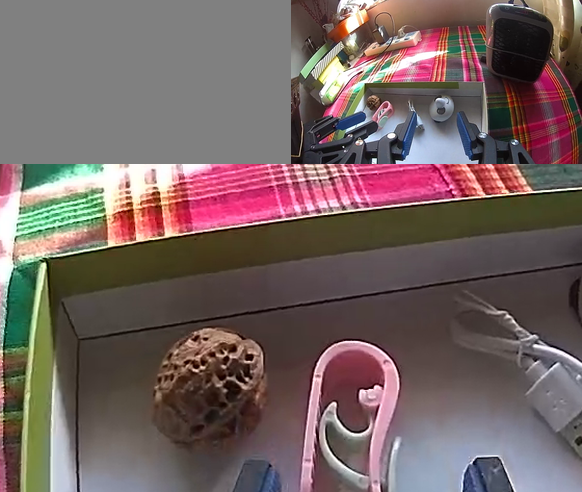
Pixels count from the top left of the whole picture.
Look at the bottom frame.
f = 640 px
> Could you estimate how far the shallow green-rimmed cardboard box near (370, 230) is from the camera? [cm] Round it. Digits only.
18
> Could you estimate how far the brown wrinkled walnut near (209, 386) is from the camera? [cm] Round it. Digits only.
14
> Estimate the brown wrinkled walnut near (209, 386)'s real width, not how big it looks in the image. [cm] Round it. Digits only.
3
